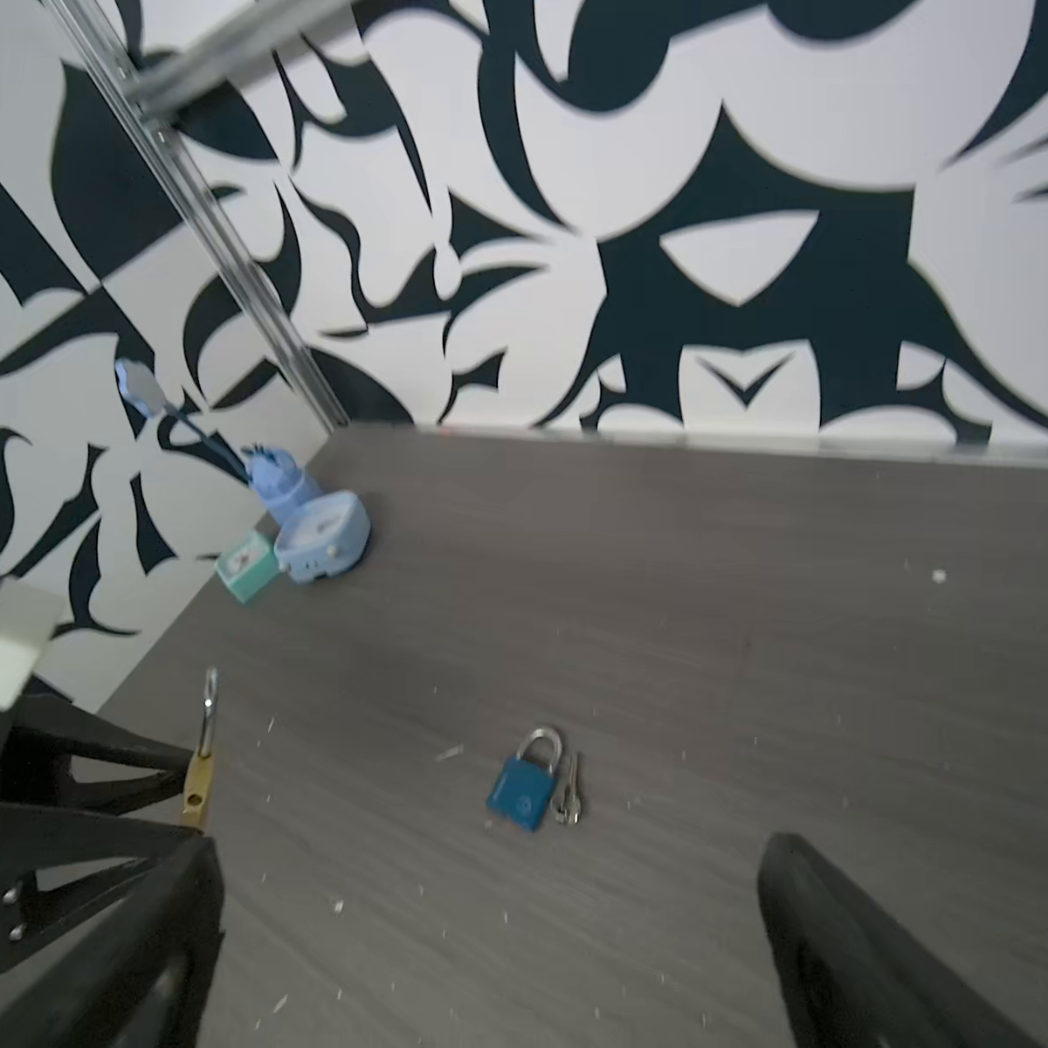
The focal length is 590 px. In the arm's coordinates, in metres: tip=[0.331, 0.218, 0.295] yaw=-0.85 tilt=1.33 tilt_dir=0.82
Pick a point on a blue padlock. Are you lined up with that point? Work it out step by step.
Blue padlock: pixel (519, 798)
Going straight down, the gripper lands: below the image
Error right in the image ≈ -0.089 m
Error up in the image ≈ 0.142 m
Image right, in the arm's axes = (cos(yaw), sin(yaw)) = (cos(-0.85), sin(-0.85)) = (0.660, -0.751)
Image up, in the arm's axes = (-sin(yaw), cos(yaw)) = (0.751, 0.660)
Move = error right * image right + error up * image up = -0.089 * (0.660, -0.751) + 0.142 * (0.751, 0.660) = (0.048, 0.161) m
New position = tip + move = (0.331, 0.218) + (0.048, 0.161) = (0.379, 0.379) m
Distance to move = sqrt(0.048^2 + 0.161^2) = 0.168 m
Lined up (within 0.02 m)? 0.168 >= 0.02, so no
